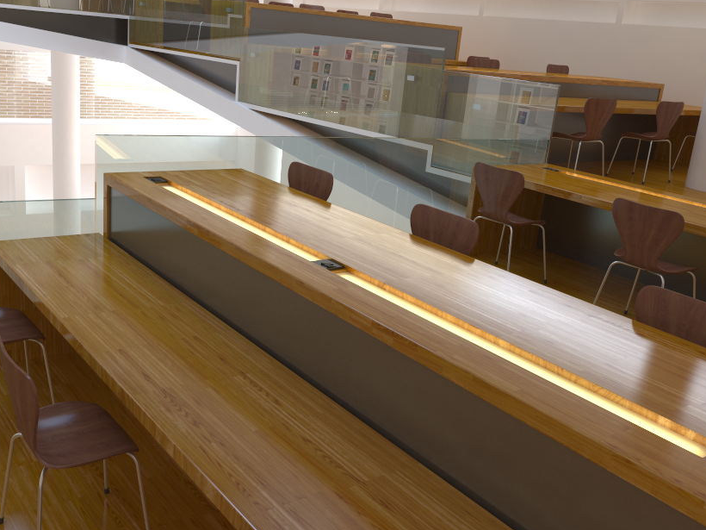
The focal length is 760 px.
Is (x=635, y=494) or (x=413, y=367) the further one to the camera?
(x=413, y=367)

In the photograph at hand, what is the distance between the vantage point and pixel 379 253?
2.77 metres

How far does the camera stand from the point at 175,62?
31.2 ft

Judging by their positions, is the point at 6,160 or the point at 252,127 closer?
the point at 252,127

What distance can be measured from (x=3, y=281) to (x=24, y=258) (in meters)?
0.32

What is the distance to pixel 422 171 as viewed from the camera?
4.86 m

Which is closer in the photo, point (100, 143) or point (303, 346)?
point (303, 346)

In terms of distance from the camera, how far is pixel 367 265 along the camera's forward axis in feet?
8.58

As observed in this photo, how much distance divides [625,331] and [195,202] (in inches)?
75.9

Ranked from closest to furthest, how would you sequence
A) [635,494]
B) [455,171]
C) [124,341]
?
1. [635,494]
2. [124,341]
3. [455,171]

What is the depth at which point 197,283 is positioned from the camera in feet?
9.85

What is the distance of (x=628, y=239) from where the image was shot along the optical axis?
3.85 meters

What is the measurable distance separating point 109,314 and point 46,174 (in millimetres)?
12854

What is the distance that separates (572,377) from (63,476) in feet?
6.36

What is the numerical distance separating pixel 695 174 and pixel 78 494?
5576 mm

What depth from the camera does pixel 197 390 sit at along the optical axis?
2284mm

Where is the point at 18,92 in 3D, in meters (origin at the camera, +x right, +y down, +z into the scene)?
(-5.99, -3.08, 13.60)

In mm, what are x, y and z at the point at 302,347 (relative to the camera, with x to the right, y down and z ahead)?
(-161, 265, 2443)

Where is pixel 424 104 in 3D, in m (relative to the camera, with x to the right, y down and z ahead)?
(0.59, -1.31, 6.24)

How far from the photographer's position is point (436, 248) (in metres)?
2.91

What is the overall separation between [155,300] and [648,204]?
9.07 ft

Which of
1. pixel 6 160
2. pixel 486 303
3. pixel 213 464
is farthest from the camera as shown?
pixel 6 160

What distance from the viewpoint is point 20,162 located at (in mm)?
13729
